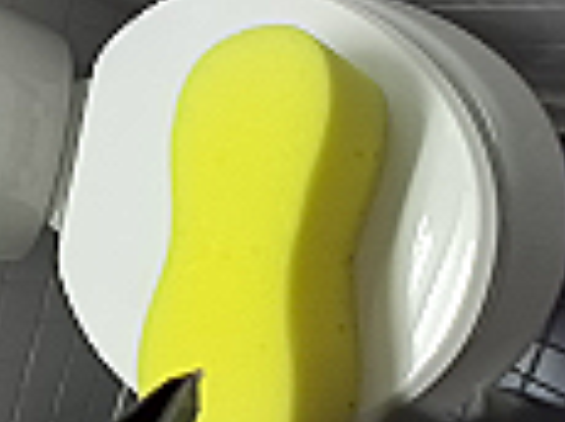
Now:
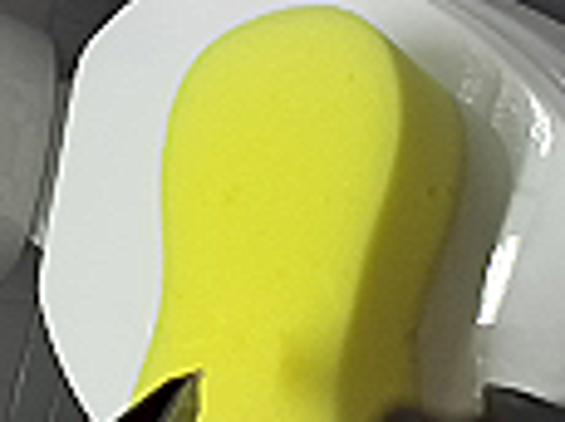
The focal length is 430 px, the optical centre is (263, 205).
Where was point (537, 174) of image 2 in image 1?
[433, 143]
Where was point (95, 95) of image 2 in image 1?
[109, 93]
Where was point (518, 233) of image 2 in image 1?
[420, 184]
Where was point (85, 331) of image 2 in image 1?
[100, 294]
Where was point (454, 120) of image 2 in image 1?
[378, 106]
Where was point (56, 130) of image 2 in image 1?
[71, 126]
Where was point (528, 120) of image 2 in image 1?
[427, 106]
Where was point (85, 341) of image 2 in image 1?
[100, 302]
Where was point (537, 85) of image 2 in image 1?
[434, 82]
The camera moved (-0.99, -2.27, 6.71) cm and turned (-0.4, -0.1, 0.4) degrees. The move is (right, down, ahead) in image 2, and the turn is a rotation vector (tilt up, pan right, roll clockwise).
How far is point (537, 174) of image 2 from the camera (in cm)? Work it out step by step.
Same point in image 1: (433, 143)
Lens distortion: small
With the camera's turn undone = (433, 143) rotated by (0.4, 0.1, -0.4) degrees = (434, 139)
Disparity in x = 434 − 537 = -103 px
Pixels from centre = 434 − 263 = 171 px
Depth = (focal length × move right − pixels from centre × move ahead) ÷ disparity = (430 × (-0.99) − 171 × 6.71) ÷ (-103) = (-425.7 − 1147.41) ÷ (-103) = -1573.11 ÷ (-103) = 15.3 cm
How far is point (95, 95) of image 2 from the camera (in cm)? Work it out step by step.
Same point in image 1: (109, 93)
Lens distortion: small
With the camera's turn undone = (109, 93) rotated by (0.4, 0.1, -0.4) degrees = (109, 91)
Disparity in x = 109 − 95 = 14 px
Pixels from centre = 109 − 263 = -154 px
Depth = (focal length × move right − pixels from centre × move ahead) ÷ disparity = (430 × (-0.99) − (-154) × 6.71) ÷ 14 = (-425.7 − (-1033.34)) ÷ 14 = 607.64 ÷ 14 = 43.4 cm
